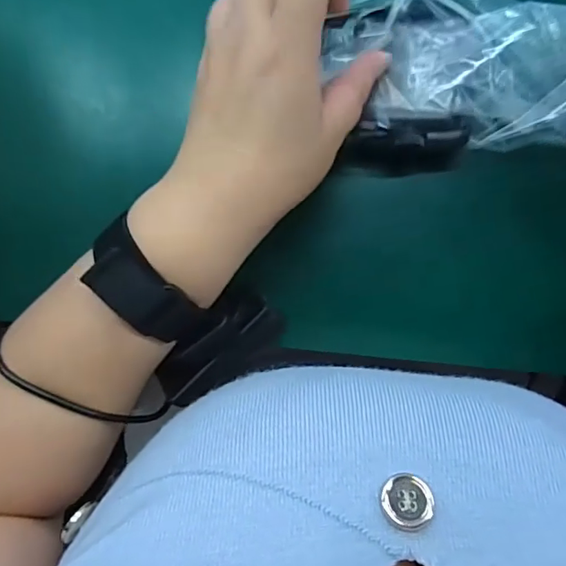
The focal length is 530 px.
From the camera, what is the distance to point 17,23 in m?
0.35

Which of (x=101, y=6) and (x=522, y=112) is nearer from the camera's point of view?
(x=522, y=112)

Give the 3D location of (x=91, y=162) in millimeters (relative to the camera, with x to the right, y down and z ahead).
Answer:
(-139, -89, 394)

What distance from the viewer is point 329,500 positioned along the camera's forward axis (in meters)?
0.17

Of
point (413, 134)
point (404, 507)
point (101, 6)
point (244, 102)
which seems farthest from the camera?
point (101, 6)

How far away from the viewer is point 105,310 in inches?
9.26

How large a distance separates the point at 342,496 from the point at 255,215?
0.13 m

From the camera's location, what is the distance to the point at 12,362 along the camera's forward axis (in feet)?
0.81

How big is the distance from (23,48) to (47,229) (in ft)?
0.39

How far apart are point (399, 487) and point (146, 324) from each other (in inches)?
5.09

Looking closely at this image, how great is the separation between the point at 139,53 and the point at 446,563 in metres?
0.37

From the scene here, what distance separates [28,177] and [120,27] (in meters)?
0.12

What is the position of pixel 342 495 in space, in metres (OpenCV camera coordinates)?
(0.020, 0.070, 0.173)

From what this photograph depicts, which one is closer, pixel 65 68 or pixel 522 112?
pixel 522 112

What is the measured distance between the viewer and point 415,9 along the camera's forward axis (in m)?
0.26

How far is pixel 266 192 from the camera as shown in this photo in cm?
24.2

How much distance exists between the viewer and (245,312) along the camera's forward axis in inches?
10.71

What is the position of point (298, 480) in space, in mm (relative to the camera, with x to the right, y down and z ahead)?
(6, 66, 176)

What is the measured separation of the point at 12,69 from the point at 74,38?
0.151ft

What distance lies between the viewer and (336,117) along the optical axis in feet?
0.82

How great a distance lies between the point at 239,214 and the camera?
0.790 ft

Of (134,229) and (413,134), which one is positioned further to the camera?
(413,134)

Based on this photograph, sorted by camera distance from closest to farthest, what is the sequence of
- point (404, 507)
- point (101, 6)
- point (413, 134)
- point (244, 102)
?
point (404, 507) → point (244, 102) → point (413, 134) → point (101, 6)
